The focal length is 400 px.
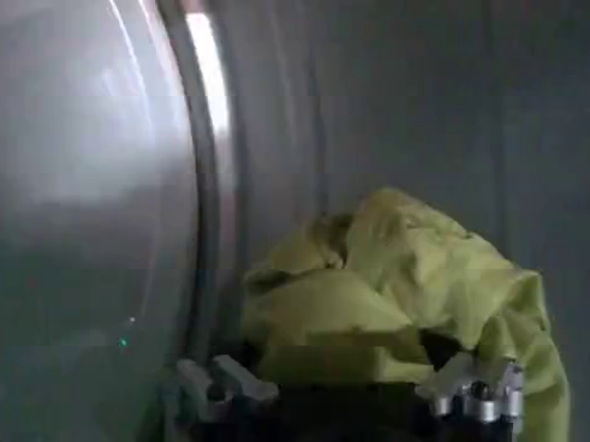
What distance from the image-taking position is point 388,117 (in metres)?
0.224

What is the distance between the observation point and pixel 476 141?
0.230 metres

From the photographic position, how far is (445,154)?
22.8 cm

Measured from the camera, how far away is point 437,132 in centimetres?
22.8

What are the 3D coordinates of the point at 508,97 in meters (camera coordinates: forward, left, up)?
(0.227, -0.126, 0.072)

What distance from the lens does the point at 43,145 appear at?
0.539 ft

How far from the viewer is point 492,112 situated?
228 millimetres

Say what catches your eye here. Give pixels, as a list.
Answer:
- clothes (397, 288)
- drum wall (47, 180)

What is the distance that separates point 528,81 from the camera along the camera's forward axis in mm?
226

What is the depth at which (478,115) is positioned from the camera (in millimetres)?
228
